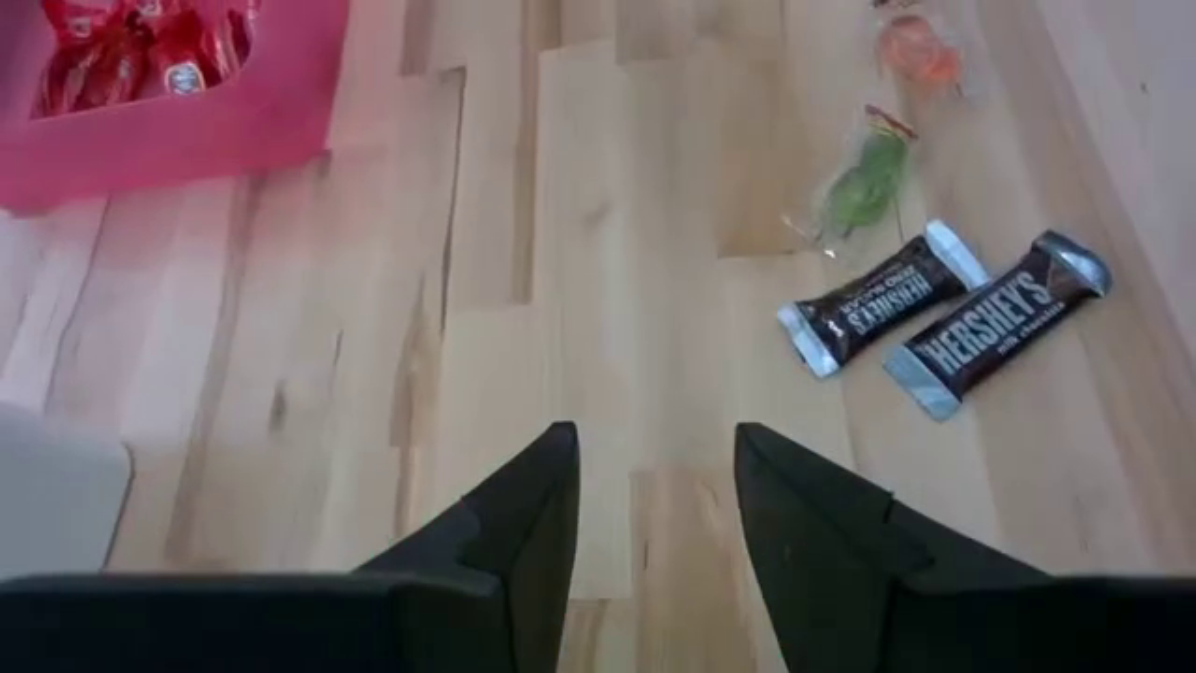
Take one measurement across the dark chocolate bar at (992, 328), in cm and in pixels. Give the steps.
Real size: about 8.8 cm
Endpoints: (910, 393), (1091, 251)
Apparent size = sqrt((1091 - 910)^2 + (393 - 251)^2) = 230 px
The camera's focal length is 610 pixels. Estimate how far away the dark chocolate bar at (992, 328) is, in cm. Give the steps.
Distance from the camera = focal length * real size / apparent size = 610 * 8.8 / 230 = 23.3 cm
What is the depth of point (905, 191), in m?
0.266
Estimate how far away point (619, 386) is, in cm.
26.1
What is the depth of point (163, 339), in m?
0.321
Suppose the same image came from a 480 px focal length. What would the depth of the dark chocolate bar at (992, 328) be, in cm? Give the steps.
Distance from the camera = focal length * real size / apparent size = 480 * 8.8 / 230 = 18.4 cm
